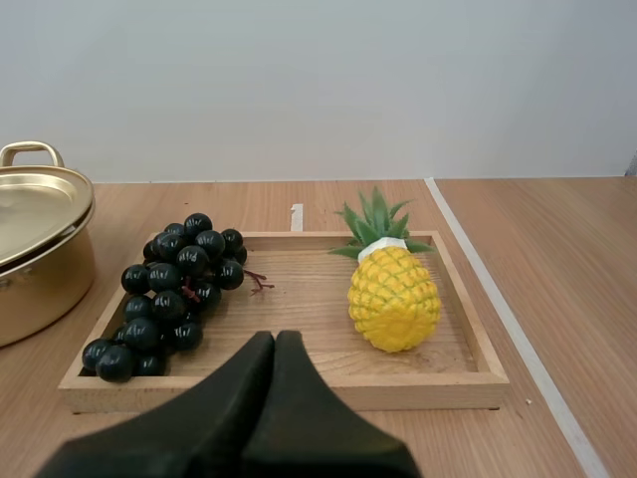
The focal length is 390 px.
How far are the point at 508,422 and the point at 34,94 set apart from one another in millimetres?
537

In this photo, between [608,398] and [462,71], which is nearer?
[608,398]

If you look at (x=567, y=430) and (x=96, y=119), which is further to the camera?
(x=96, y=119)

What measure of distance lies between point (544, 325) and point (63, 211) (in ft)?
1.220

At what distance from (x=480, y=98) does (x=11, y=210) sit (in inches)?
17.97

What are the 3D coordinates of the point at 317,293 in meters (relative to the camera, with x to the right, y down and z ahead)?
(-0.003, 0.040, 0.307)

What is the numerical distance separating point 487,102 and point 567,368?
30.5 cm

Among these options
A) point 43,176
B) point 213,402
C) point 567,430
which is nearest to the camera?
point 213,402

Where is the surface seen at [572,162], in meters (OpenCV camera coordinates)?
(0.319, -0.102, 0.484)

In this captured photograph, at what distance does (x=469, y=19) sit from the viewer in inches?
15.18

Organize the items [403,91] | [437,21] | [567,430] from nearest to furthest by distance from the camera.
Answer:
[567,430] < [437,21] < [403,91]

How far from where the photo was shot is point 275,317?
0.285 meters

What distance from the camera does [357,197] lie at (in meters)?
0.454

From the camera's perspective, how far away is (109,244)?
0.376 meters

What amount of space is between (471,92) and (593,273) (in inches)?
8.97

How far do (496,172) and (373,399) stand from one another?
1.222ft

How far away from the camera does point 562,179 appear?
1.611 feet

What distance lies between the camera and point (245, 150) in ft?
1.521

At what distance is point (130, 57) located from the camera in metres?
0.398

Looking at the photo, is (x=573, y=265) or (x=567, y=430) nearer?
(x=567, y=430)

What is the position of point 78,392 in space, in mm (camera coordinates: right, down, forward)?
(-141, 87, 222)

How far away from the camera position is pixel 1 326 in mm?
258

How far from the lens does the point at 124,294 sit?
28.4 centimetres
